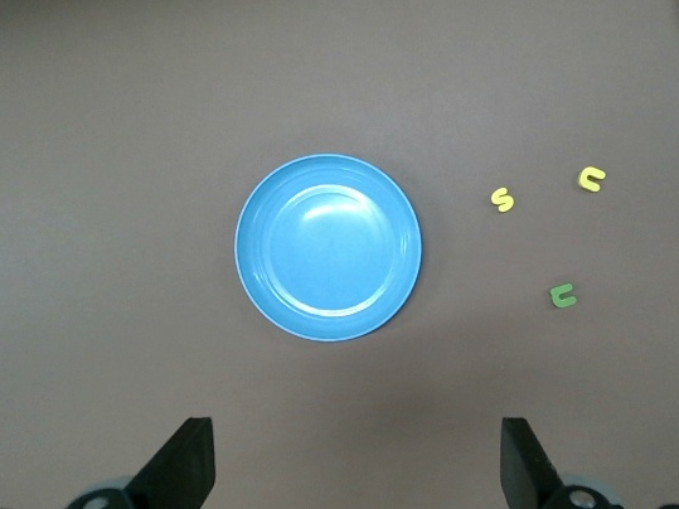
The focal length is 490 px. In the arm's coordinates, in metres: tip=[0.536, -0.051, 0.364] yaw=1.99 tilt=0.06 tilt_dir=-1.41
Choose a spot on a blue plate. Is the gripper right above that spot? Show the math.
Blue plate: at (328, 241)
Where the gripper would land: (401, 277)
Gap right in the picture ~ -0.079 m
Gap up in the picture ~ 0.039 m
Picture right, in the arm's axes = (cos(yaw), sin(yaw)) = (cos(1.99), sin(1.99)) = (-0.407, 0.913)
Picture up, in the arm's axes = (-sin(yaw), cos(yaw)) = (-0.913, -0.407)
Move = gap right * picture right + gap up * picture up = -0.079 * (-0.407, 0.913) + 0.039 * (-0.913, -0.407) = (-0.003, -0.088) m
New position = tip + move = (0.536, -0.051) + (-0.003, -0.088) = (0.533, -0.139) m
Length of the move = sqrt((-0.003)**2 + (-0.088)**2) = 0.088 m
Lined up (within 0.02 m)? 0.088 >= 0.02, so no
